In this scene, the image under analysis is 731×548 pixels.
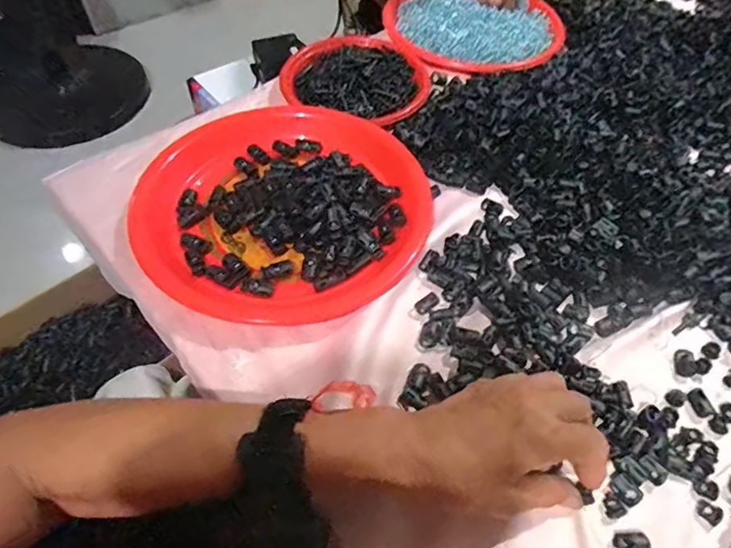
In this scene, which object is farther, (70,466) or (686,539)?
(686,539)

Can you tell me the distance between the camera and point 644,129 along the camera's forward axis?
56.4 cm

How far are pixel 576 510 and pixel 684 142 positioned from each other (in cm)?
41.5

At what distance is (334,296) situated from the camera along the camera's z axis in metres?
0.44

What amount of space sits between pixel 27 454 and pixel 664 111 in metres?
0.63

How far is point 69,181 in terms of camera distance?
51.8cm

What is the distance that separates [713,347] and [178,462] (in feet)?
1.32

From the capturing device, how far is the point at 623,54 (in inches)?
23.50

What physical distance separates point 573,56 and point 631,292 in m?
0.33

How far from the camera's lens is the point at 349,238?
0.46m

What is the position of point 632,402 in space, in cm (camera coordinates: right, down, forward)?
(19.5, 9.4, 38.7)

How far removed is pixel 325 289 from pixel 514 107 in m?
0.27

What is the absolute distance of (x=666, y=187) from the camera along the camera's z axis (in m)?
0.48

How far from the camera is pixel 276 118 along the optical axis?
1.798ft

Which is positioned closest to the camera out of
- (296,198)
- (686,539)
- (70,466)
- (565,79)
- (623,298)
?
(70,466)

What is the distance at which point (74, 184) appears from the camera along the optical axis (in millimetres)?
514

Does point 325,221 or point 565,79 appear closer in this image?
point 325,221

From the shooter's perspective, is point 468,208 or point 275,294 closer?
point 275,294

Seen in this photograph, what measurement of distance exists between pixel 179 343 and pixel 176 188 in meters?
0.16

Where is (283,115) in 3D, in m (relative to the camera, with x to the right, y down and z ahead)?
(-0.085, -0.163, 0.551)

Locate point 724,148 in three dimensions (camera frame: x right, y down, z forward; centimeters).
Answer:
(37.9, -13.3, 55.3)

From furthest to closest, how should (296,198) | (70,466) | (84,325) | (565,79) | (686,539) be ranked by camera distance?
(84,325)
(565,79)
(296,198)
(686,539)
(70,466)

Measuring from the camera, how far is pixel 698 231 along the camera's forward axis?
1.483 feet
